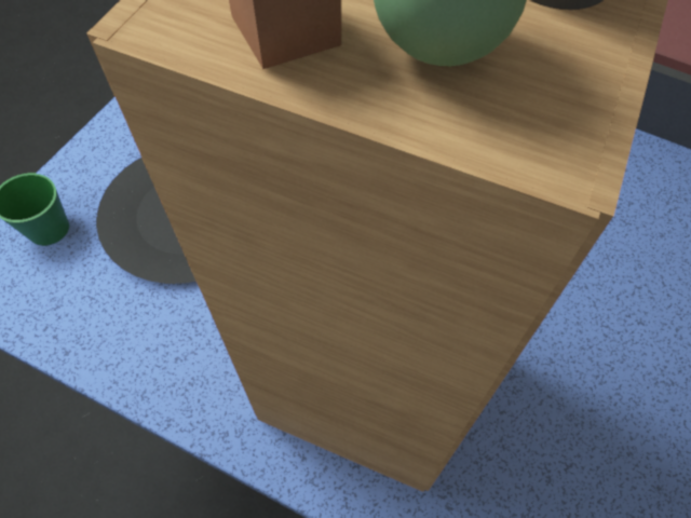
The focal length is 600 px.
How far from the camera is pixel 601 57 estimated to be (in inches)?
11.04

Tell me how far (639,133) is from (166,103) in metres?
1.006

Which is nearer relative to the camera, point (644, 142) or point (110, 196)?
point (110, 196)

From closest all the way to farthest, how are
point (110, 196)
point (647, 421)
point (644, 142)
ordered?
point (647, 421), point (110, 196), point (644, 142)

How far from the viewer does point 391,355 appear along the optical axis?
436 mm

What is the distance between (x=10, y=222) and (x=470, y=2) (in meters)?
0.824

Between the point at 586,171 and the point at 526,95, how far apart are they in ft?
0.154

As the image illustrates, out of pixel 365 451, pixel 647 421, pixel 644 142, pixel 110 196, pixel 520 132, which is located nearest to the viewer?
pixel 520 132

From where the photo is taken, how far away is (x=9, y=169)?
2026 millimetres

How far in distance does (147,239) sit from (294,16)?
74.8cm

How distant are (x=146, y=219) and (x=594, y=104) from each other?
0.817m

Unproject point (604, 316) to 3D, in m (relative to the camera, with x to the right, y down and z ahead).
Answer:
(0.388, 0.087, 0.884)

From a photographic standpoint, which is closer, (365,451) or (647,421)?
(365,451)

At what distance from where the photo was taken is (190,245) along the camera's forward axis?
42.4 centimetres

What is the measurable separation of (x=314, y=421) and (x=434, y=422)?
8.16 inches

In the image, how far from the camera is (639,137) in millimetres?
1066

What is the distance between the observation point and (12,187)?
911 mm

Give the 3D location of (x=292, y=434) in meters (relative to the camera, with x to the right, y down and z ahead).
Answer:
(-0.069, 0.229, 0.794)

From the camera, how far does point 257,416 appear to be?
2.585 ft

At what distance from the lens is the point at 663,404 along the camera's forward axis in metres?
0.816

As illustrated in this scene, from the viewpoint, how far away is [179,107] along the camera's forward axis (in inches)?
11.56

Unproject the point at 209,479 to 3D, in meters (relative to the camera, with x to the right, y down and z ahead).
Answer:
(-0.336, 0.551, 1.532)
